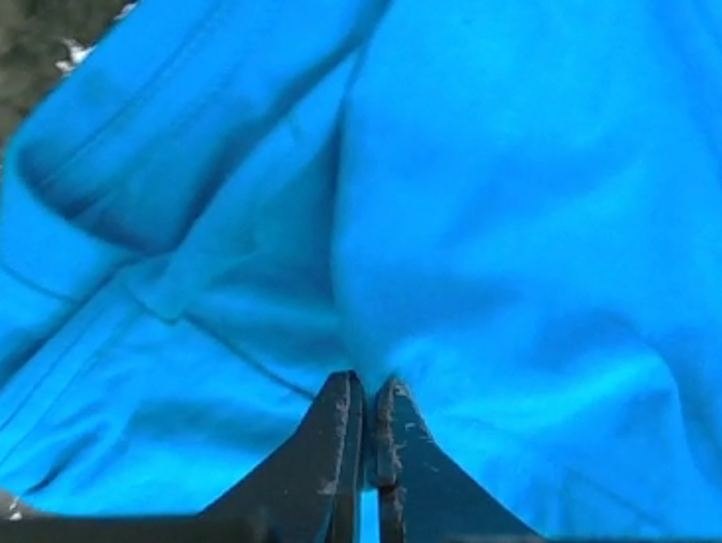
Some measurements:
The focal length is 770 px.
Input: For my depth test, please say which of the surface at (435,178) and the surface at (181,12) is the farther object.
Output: The surface at (435,178)
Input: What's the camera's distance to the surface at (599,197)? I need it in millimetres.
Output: 198 mm
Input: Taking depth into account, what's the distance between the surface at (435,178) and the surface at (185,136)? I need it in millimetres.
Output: 58 mm
